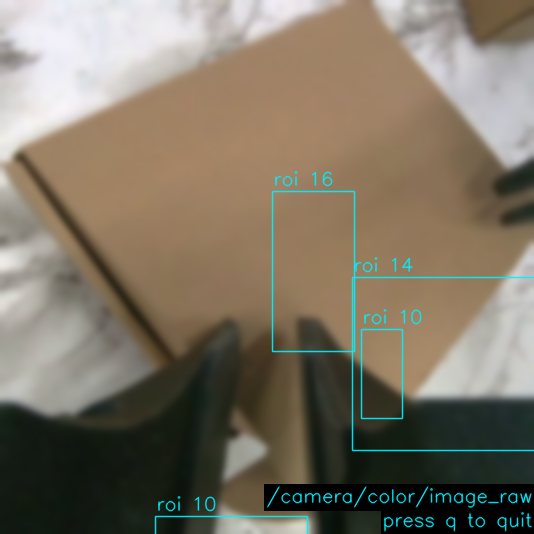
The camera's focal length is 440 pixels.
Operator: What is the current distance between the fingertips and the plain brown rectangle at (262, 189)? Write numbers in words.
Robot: Six centimetres.
